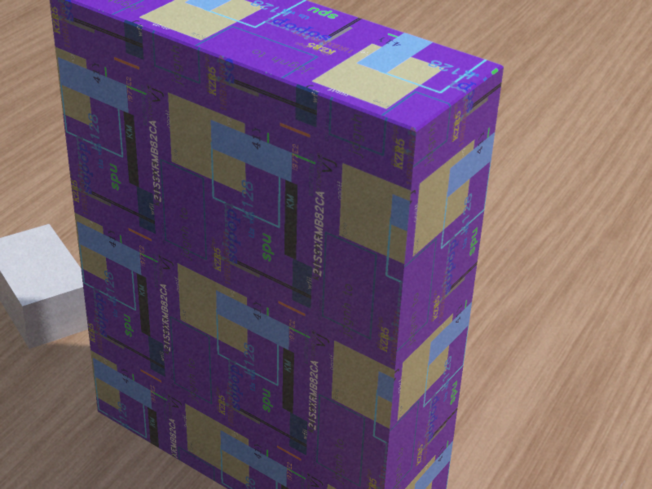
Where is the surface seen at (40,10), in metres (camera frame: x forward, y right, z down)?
(0.938, -0.233, -0.191)

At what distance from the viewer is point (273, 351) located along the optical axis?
1.507 feet

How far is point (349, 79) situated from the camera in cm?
38.8

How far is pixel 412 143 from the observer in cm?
36.5

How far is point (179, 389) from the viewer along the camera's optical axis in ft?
1.68

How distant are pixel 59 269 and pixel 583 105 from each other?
414 mm

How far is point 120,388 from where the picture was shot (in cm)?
54.3

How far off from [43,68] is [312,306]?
1.626 ft

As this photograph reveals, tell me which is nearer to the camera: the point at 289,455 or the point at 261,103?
the point at 261,103

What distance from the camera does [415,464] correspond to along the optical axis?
478 mm

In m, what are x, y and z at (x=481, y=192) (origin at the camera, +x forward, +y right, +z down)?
(0.427, 0.058, -0.019)

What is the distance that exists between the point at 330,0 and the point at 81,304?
45.6 cm

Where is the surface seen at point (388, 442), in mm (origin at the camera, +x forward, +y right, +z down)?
(443, 24, 76)

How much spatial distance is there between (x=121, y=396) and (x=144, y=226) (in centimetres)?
11.2

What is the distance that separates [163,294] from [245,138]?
10.4 cm

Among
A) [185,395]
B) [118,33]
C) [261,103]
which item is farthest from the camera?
[185,395]

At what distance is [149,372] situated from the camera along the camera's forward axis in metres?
0.52

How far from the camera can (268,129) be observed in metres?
0.40

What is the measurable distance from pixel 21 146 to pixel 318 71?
0.42 m

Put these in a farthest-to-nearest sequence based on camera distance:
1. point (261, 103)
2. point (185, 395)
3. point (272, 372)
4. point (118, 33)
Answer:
1. point (185, 395)
2. point (272, 372)
3. point (118, 33)
4. point (261, 103)

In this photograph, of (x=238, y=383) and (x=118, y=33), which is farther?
(x=238, y=383)

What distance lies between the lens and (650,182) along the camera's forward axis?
2.477 feet
